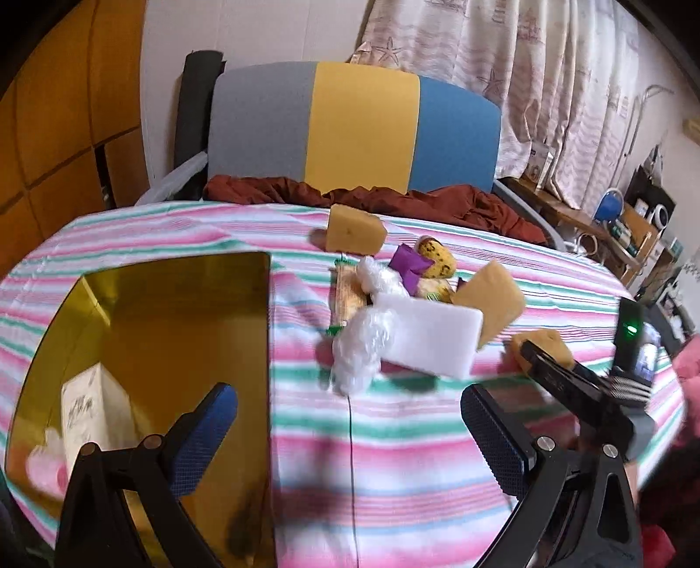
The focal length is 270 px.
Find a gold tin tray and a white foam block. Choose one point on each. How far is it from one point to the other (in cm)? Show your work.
Gold tin tray: pixel (173, 328), depth ≈ 24.3 cm
White foam block: pixel (436, 336), depth ≈ 20.1 cm
Difference across the image ≈ 25.4 cm
Depth difference = 24.3 − 20.1 = 4.2 cm
Straight-line distance = √(difference across the image² + depth difference²) = √(25.4² + 4.2²) = 25.7 cm
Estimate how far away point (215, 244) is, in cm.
34.1
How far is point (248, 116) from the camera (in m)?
0.723
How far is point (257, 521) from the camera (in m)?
0.134
